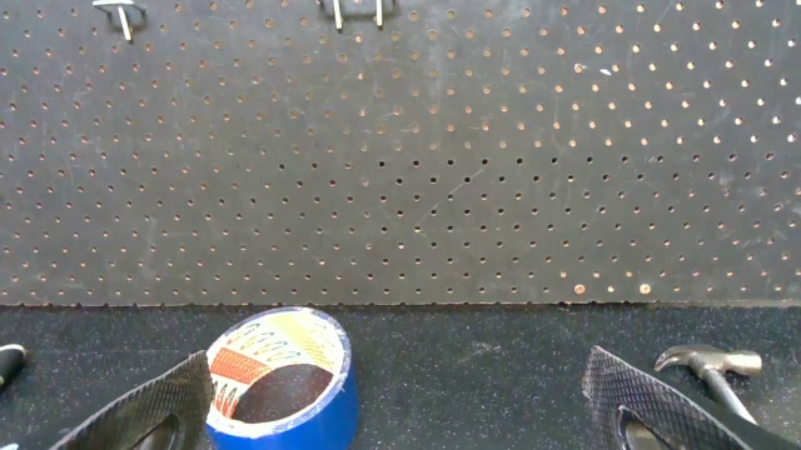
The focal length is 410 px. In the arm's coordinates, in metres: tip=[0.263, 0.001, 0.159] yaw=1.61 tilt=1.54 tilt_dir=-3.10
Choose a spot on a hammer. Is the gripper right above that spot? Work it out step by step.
Hammer: pixel (711, 366)
Where the gripper would land: below the image
Offset right in the image ≈ 0.193 m
Offset up in the image ≈ 0.114 m
Image right, in the arm's axes = (cos(yaw), sin(yaw)) = (cos(1.61), sin(1.61)) = (-0.039, 0.999)
Image up, in the arm's axes = (-sin(yaw), cos(yaw)) = (-0.999, -0.039)
Move = offset right × image right + offset up × image up = 0.193 × (-0.039, 0.999) + 0.114 × (-0.999, -0.039) = (-0.121, 0.188) m
Goal = tip + move = (0.263, 0.001) + (-0.121, 0.188) = (0.142, 0.189) m
Length of the move = √((-0.121)² + 0.188²) = 0.224 m
Lined up (within 0.02 m)? 0.224 ≥ 0.02, so no
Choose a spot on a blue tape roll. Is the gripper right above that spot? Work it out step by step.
Blue tape roll: pixel (282, 374)
Where the gripper would land: below the image
Offset right in the image ≈ -0.086 m
Offset up in the image ≈ 0.119 m
Image right, in the arm's axes = (cos(yaw), sin(yaw)) = (cos(1.61), sin(1.61)) = (-0.039, 0.999)
Image up, in the arm's axes = (-sin(yaw), cos(yaw)) = (-0.999, -0.039)
Move = offset right × image right + offset up × image up = -0.086 × (-0.039, 0.999) + 0.119 × (-0.999, -0.039) = (-0.116, -0.091) m
Goal = tip + move = (0.263, 0.001) + (-0.116, -0.091) = (0.147, -0.090) m
Length of the move = √((-0.116)² + (-0.091)²) = 0.147 m
Lined up (within 0.02 m)? 0.147 ≥ 0.02, so no
